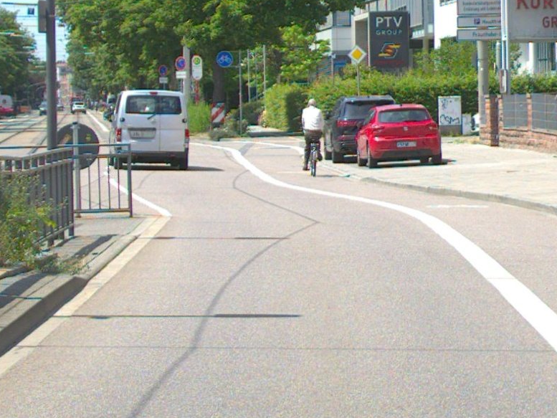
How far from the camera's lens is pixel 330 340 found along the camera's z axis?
49.7 feet

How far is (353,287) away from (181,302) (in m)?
1.70

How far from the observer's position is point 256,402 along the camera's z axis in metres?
11.8

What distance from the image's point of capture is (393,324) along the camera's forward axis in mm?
16274

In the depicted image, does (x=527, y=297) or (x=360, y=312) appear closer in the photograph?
(x=360, y=312)

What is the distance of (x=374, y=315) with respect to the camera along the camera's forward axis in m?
16.9

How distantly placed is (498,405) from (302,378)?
1448 millimetres

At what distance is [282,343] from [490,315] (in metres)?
2.45

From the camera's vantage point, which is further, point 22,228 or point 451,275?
point 451,275

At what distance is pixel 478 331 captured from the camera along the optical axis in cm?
1572

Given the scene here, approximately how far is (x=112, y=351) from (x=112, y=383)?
1667mm

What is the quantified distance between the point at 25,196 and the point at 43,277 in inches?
40.4

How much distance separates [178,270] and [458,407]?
9460 millimetres

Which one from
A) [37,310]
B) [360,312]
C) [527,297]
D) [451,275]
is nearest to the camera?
[37,310]

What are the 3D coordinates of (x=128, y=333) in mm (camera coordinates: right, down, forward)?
(-941, 777, 15541)

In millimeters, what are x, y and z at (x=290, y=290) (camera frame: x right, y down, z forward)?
(93, 622, 18821)

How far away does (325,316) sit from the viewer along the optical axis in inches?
663

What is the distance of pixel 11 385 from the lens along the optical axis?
42.1 feet

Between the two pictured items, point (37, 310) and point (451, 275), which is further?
point (451, 275)

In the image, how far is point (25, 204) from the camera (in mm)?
19315

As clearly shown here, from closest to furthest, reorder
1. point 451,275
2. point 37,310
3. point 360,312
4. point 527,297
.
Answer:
point 37,310
point 360,312
point 527,297
point 451,275

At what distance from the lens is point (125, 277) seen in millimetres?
20175

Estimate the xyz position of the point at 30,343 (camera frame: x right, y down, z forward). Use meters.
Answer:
(-1.50, 0.80, 14.95)
